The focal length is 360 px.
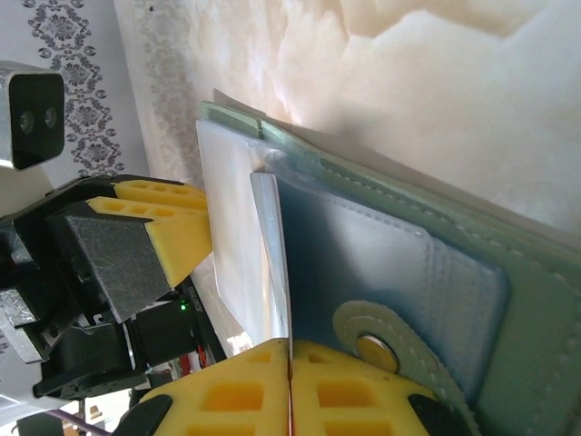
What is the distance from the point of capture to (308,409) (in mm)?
60

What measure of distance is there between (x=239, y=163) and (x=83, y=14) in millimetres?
506

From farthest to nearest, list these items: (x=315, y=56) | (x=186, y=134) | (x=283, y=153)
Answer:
(x=186, y=134)
(x=283, y=153)
(x=315, y=56)

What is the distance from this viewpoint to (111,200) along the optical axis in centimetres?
17.5

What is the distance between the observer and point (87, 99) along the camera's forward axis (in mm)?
525

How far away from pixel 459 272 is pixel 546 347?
0.050 feet

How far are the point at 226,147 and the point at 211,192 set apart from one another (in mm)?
32

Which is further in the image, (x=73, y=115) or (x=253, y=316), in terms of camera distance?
(x=73, y=115)

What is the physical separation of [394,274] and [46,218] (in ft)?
0.512

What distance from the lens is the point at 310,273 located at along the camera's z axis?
0.102 m

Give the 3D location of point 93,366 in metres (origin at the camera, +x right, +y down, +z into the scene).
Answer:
(-0.183, 0.134, 0.328)

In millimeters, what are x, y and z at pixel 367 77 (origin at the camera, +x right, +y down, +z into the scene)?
(15, -29, 70)

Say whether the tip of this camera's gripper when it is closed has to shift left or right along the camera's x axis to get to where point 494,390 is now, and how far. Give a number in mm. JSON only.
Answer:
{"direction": "right", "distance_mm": 33}

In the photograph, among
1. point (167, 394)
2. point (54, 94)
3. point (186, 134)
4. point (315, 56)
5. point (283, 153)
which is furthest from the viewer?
point (186, 134)

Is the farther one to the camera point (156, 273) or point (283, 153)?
point (156, 273)

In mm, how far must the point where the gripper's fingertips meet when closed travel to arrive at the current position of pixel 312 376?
24

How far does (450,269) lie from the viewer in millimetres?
61

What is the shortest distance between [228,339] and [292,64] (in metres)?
0.249

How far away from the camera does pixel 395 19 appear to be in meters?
0.061

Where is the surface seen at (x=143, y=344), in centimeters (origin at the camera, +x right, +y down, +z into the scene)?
(-15.1, 12.6, 36.5)

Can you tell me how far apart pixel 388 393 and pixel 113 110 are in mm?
598

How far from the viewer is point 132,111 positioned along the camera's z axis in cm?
55.9

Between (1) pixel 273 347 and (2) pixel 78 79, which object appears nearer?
(1) pixel 273 347

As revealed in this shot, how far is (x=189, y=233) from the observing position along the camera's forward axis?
169 millimetres

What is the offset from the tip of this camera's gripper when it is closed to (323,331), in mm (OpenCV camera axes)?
(9, -4, 9)

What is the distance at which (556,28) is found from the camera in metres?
0.041

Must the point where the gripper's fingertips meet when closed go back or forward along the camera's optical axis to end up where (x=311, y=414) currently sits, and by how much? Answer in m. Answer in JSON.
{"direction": "back", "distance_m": 0.035}
